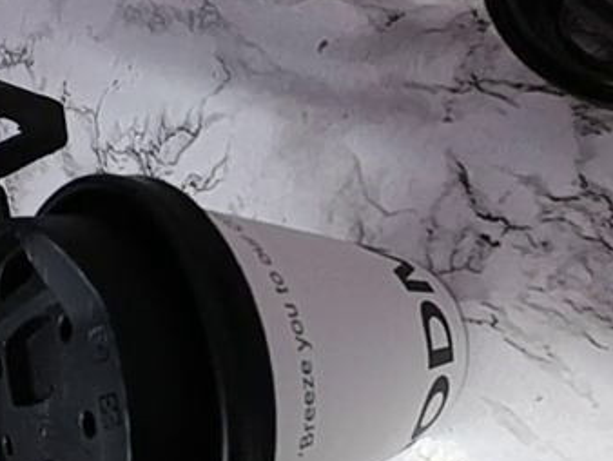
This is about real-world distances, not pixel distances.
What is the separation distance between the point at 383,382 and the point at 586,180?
0.08 metres

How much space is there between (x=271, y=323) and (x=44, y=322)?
43 mm

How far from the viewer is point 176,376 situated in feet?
0.31

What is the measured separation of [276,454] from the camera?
9.8cm

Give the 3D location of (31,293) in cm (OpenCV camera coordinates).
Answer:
(-5.2, 1.2, 11.1)

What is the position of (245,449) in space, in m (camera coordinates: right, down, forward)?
(-0.009, 0.034, 0.094)

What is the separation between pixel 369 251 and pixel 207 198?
0.370 ft

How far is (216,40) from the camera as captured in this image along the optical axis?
27.0 cm

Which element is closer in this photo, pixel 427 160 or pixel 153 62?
pixel 427 160

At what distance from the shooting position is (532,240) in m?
0.17

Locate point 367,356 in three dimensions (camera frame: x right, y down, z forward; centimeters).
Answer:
(1.3, 2.6, 12.8)

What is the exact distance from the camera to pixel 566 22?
0.537ft

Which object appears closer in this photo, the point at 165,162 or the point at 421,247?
the point at 421,247

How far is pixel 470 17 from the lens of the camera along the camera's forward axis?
0.623ft

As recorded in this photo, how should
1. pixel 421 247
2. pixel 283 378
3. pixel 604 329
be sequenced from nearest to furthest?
1. pixel 283 378
2. pixel 604 329
3. pixel 421 247

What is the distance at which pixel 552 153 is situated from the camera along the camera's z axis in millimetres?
170

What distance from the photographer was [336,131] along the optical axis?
222 millimetres

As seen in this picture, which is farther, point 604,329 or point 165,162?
point 165,162

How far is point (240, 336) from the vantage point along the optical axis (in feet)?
0.33

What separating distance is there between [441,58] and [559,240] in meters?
0.07

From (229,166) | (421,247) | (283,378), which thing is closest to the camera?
(283,378)

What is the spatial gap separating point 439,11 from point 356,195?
6.9 centimetres

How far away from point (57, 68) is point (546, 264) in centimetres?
32.7
